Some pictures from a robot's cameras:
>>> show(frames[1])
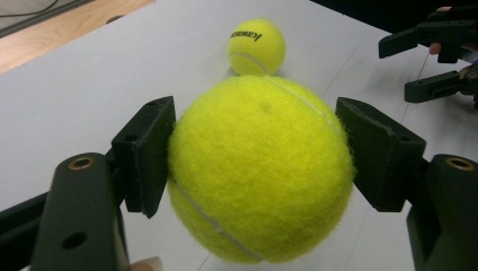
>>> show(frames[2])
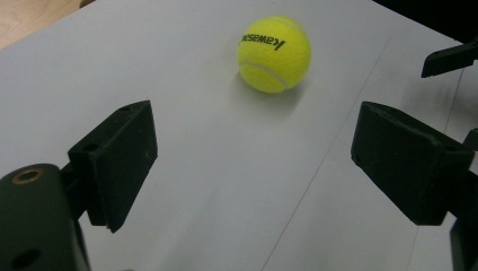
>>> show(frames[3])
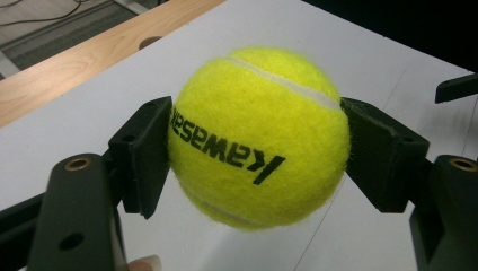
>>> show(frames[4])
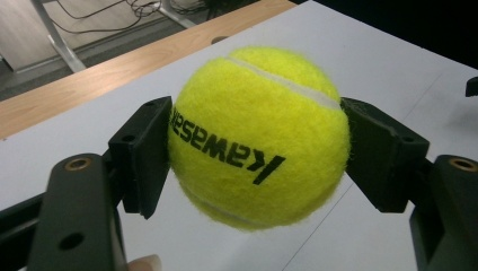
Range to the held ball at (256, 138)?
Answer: 7.9 cm
